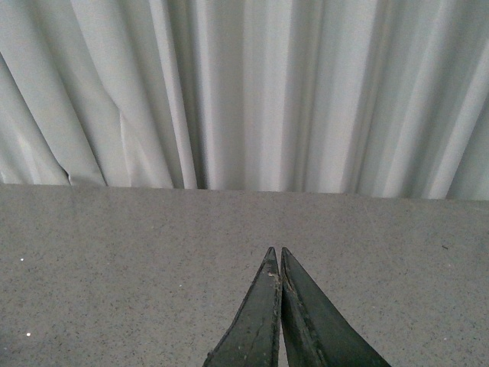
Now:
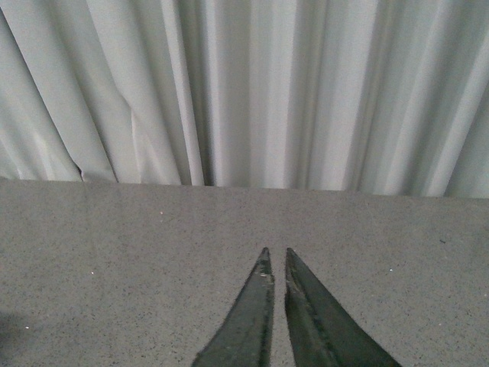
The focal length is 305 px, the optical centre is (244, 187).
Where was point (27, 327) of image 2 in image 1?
[5, 348]
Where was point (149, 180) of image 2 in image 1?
[139, 184]
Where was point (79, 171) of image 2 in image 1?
[66, 175]
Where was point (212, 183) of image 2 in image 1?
[205, 187]
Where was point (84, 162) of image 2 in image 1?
[71, 165]
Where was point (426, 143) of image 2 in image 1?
[427, 144]
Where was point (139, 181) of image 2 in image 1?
[129, 185]
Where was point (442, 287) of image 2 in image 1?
[446, 297]
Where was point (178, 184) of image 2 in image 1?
[170, 188]
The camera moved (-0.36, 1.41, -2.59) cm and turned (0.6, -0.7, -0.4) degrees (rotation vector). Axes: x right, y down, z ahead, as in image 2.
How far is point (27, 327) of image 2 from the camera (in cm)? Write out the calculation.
Same point in image 1: (5, 348)
Lens distortion: small
Corrected for the turn = (5, 348) rotated by (-0.6, 0.7, 0.4) degrees = (9, 349)
Shift in y = 349 - 327 = 22 px
Pixels from centre = 349 - 187 = 162 px
Depth = (focal length · move down - pixels from centre · move ahead) / shift = (305 · 1.41 - 162 · (-2.59)) / 22 = (430.05 - (-419.58)) / 22 = 849.63 / 22 = 38.6 cm
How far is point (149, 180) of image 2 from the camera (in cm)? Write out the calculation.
Same point in image 1: (139, 184)
Lens distortion: small
Corrected for the turn = (139, 184) rotated by (-0.6, 0.7, 0.4) degrees = (143, 186)
Shift in x = 143 - 149 = -6 px, too small to triangulate
Depth by eye ≈ 72.2 cm
